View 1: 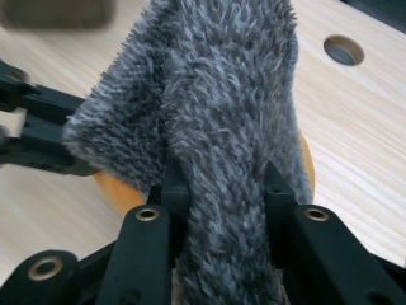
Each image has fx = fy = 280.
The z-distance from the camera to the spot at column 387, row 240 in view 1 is 24cm.
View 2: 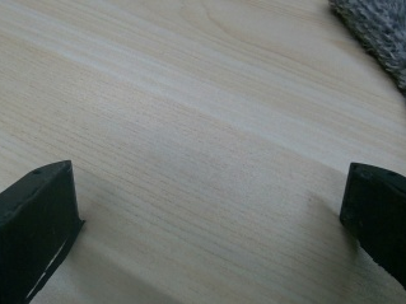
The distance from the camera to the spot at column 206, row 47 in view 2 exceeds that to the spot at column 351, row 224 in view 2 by 5cm.
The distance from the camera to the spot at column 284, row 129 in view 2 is 12cm.
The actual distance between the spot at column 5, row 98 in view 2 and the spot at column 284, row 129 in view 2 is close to 12cm.
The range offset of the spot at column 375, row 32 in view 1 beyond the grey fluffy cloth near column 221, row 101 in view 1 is 27cm.
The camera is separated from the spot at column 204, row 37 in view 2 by 14cm.
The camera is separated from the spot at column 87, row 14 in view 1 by 28cm.
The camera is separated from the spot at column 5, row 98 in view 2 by 12cm.
